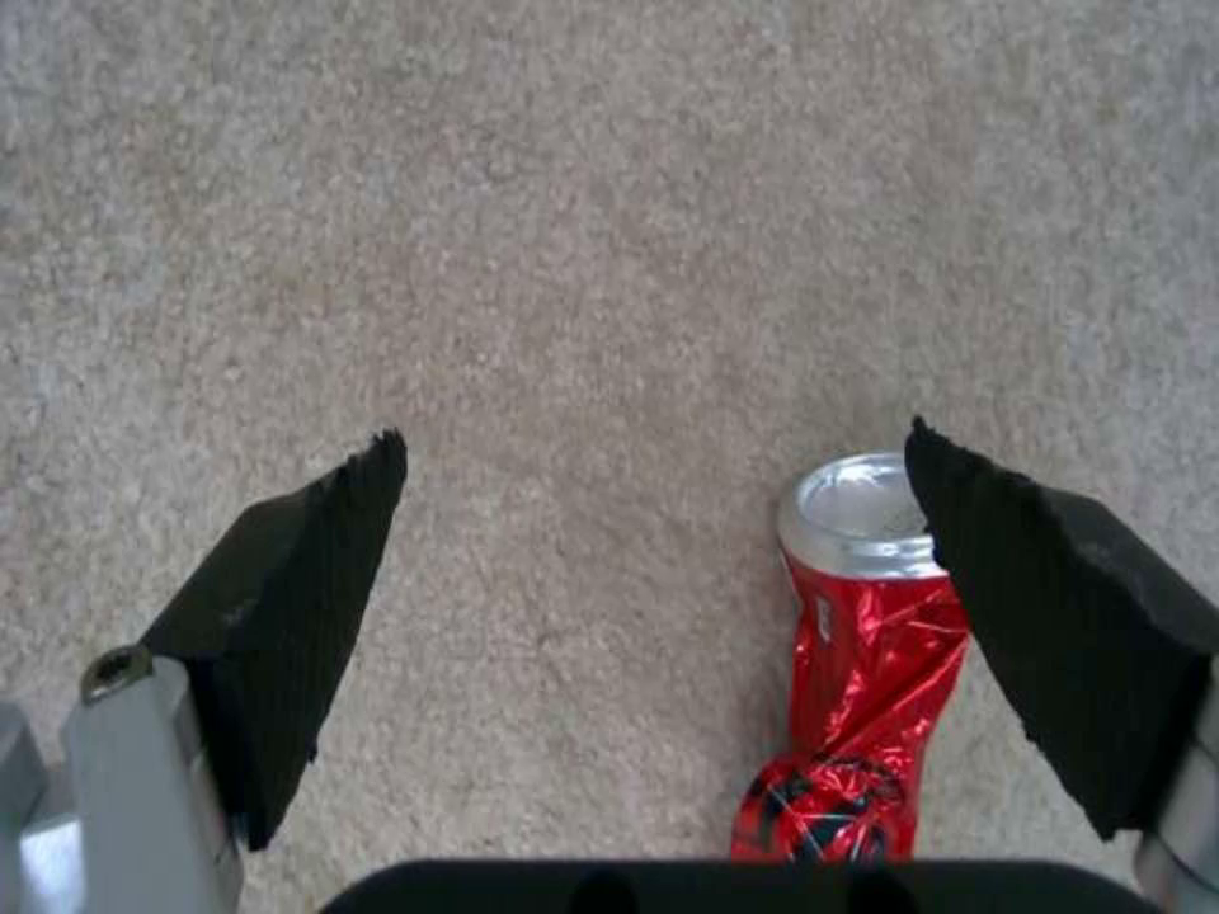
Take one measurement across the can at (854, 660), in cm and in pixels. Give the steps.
Actual size ≈ 4.6 cm
Opposite edges: (791, 651), (958, 676)
Apparent size = √((958 − 791)² + (676 − 651)²) = 169 px
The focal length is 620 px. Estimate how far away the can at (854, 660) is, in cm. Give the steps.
Distance = focal length × actual size ÷ apparent size = 620 × 4.6 ÷ 169 = 16.9 cm
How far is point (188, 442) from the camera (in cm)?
15.4
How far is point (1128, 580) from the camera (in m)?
0.078
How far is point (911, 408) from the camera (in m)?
0.203
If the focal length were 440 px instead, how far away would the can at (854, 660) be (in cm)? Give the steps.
Distance = focal length × actual size ÷ apparent size = 440 × 4.6 ÷ 169 = 12.0 cm
